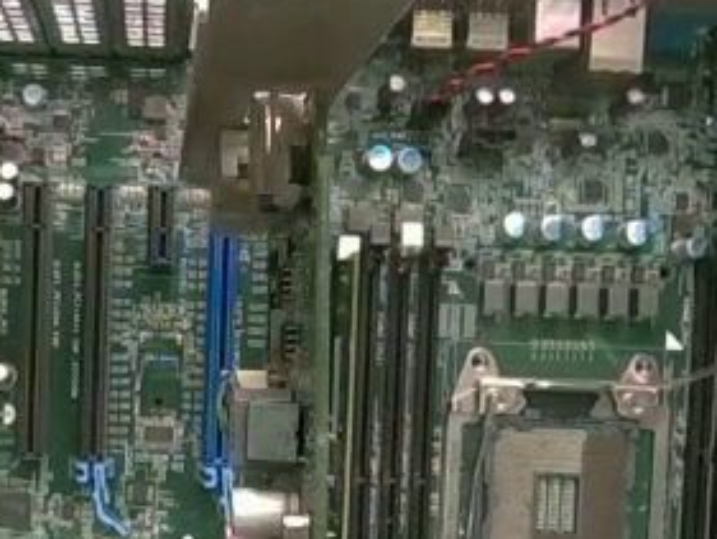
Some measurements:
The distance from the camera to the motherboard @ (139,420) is 325 millimetres.
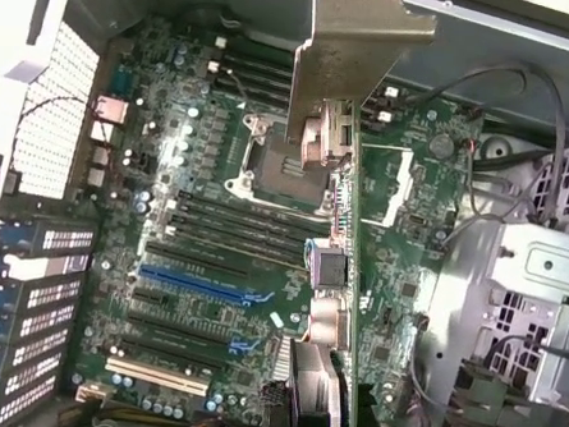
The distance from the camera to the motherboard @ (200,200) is 423 millimetres.
